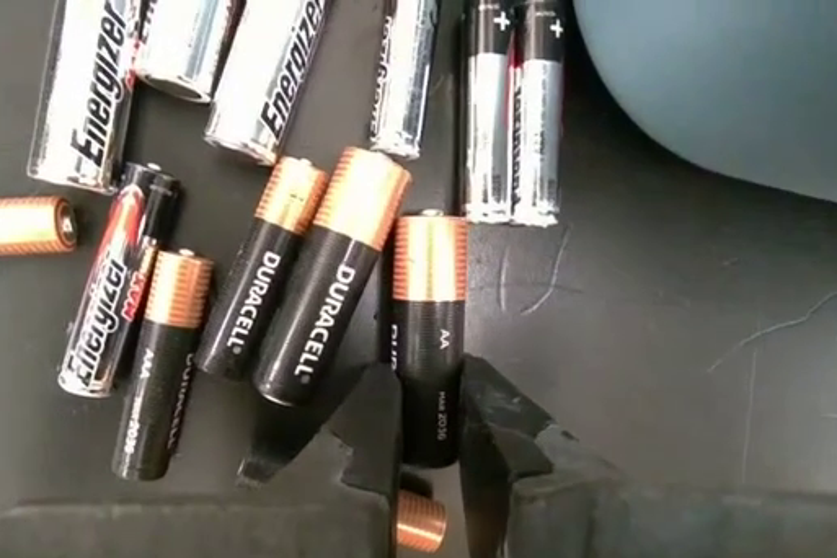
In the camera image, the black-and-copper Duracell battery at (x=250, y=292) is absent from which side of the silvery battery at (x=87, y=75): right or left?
Left
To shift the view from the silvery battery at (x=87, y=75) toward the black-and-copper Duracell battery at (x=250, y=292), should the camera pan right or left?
Right
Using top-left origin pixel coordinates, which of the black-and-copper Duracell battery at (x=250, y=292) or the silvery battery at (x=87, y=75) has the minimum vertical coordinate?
The silvery battery
